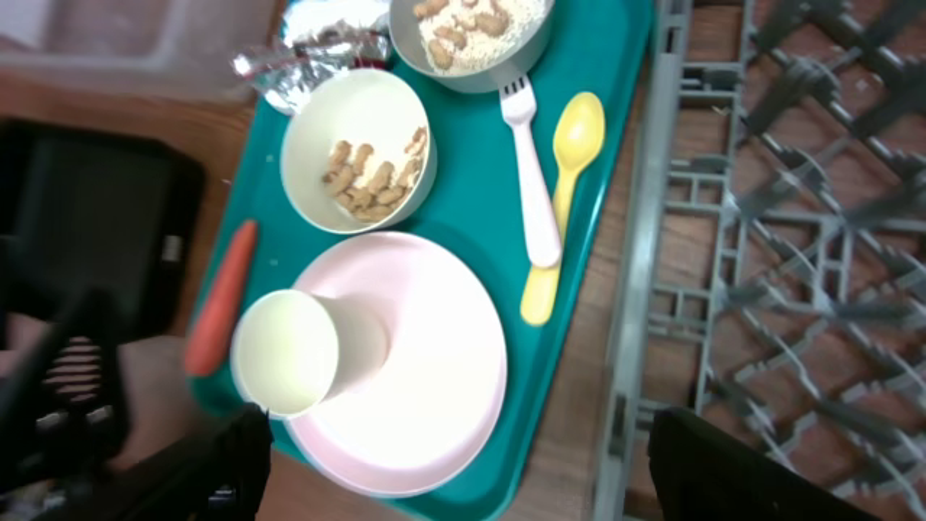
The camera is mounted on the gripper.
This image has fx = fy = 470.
**Question:** Scanning this photo from top to bottom, which of the yellow spoon at (x=580, y=128) or the cup at (x=310, y=340) do you reach last?
**Answer:** The cup

**Question:** In a sideways sweep starting at the far right edge of the camera view, does the gripper line up with the white fork at (x=518, y=102) after or before its current spot?
**Answer:** Before

**Question:** From the camera's view, which side of the gripper, left or right, is the same side the orange carrot at (x=210, y=337) is on?
**Answer:** Left

**Question:** If the goal is to get the orange carrot at (x=210, y=337) nearer the photo's vertical midline, should I tap its right or left side?
**Answer:** Left

**Question:** If the white fork at (x=518, y=102) is to end up where the cup at (x=310, y=340) is now, must it go right or left in the camera view?
**Answer:** Left

**Question:** Which half of the photo would you search to find the cup at (x=310, y=340), left or right?
**Answer:** Left

